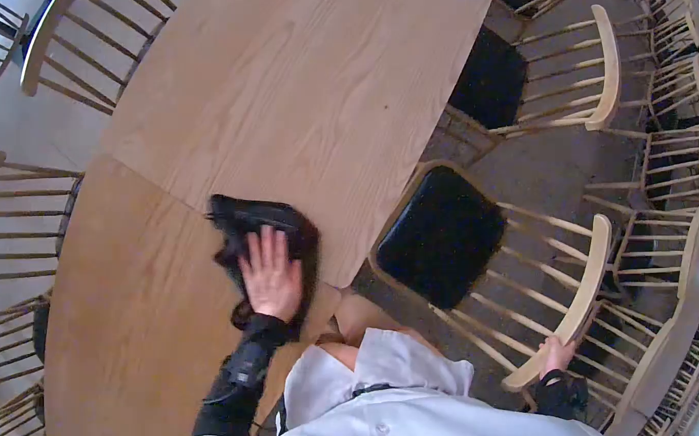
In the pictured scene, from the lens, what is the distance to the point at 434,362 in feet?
1.623

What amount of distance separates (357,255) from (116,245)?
490 millimetres

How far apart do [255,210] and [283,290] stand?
0.152m

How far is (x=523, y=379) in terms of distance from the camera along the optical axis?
0.530m

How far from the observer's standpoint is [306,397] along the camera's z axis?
445 millimetres

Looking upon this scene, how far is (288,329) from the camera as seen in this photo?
545 mm

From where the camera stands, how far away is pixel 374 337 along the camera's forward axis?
56.0 centimetres

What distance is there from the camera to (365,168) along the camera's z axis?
0.562m

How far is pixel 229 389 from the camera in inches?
14.11

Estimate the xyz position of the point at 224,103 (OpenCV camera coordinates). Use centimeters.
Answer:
(-23.3, -21.6, 53.1)

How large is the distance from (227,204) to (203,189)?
55 millimetres

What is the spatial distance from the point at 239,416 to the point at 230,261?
0.923ft

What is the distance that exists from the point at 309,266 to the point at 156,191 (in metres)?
0.328

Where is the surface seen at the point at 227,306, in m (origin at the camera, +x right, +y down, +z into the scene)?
(-0.227, 0.168, 0.543)

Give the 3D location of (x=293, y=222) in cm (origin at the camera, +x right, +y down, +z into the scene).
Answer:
(-9.9, 0.9, 55.2)

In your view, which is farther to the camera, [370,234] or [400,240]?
[400,240]

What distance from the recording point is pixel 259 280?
533 millimetres

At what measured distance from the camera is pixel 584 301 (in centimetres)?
56.7

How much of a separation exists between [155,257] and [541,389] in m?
0.818
